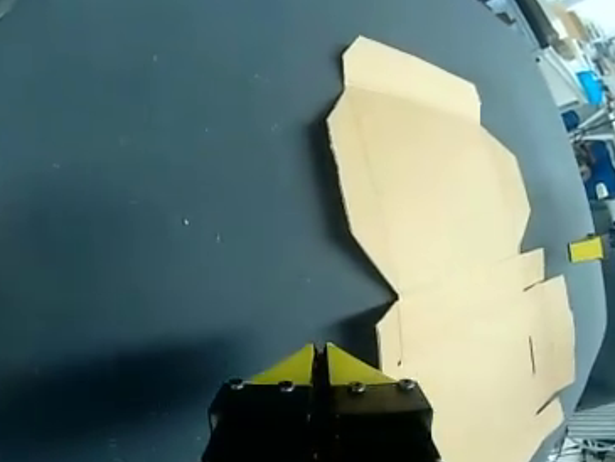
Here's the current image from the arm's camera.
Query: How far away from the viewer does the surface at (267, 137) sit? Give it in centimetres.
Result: Estimated at 17.7 cm.
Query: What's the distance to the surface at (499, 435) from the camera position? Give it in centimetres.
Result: About 23.9 cm from the camera.
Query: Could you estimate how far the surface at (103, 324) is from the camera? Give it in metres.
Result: Roughly 0.116 m.
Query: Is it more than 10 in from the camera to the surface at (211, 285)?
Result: no
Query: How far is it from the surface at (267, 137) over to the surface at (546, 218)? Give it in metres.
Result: About 0.396 m apart.
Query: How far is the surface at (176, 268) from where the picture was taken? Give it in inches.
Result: Roughly 5.4 in from the viewpoint.
